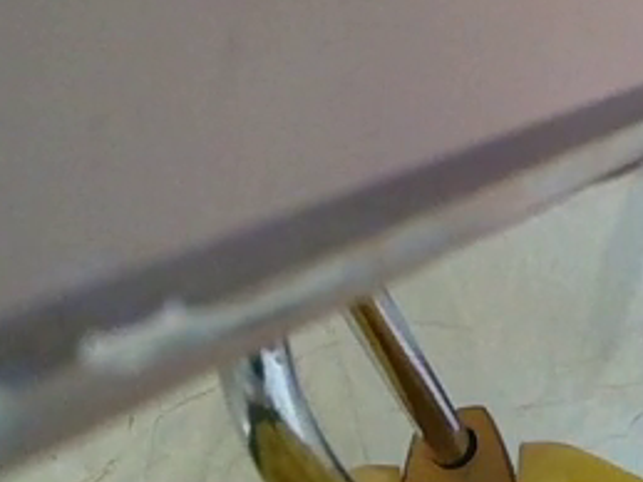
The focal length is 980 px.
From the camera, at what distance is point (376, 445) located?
19.3cm

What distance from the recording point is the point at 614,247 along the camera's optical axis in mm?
273

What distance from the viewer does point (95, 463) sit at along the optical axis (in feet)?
0.465

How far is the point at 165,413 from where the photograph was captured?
15.0 centimetres

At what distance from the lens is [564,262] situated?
249 millimetres

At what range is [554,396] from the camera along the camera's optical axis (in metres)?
0.255

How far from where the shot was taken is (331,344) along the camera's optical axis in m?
0.178

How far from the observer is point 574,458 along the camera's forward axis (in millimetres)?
86

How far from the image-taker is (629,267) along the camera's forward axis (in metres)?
0.284

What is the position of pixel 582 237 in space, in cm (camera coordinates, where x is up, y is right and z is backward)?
(0.1, 7.0, -25.5)
